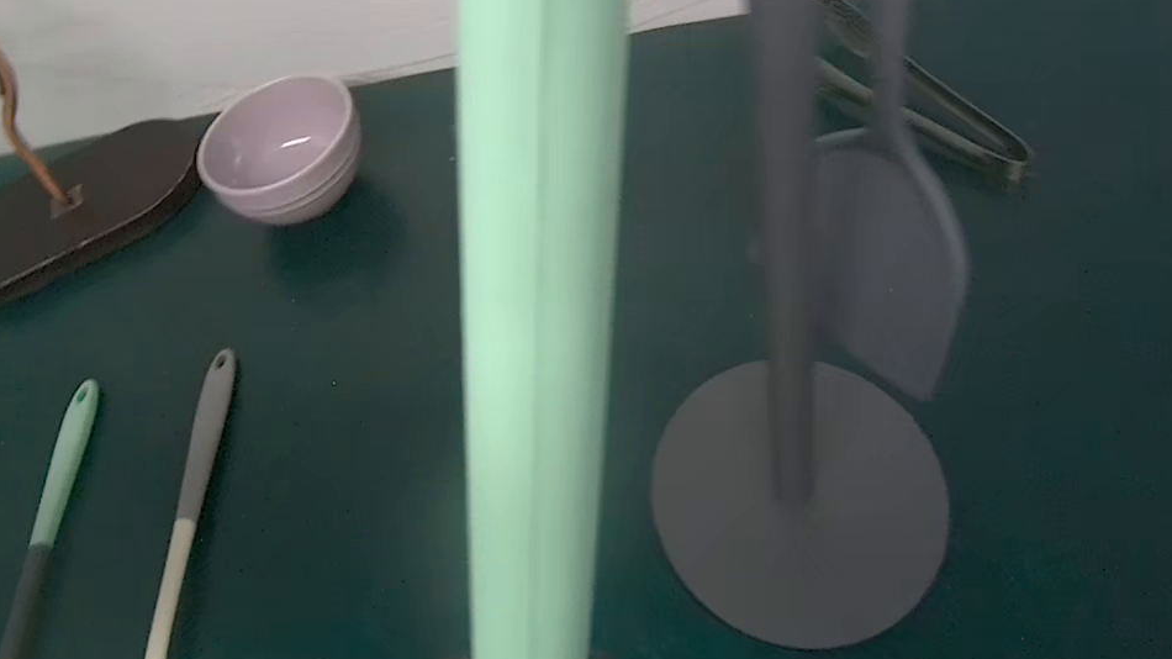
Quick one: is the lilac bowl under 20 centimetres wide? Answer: Yes.
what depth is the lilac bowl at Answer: About 63.2 centimetres.
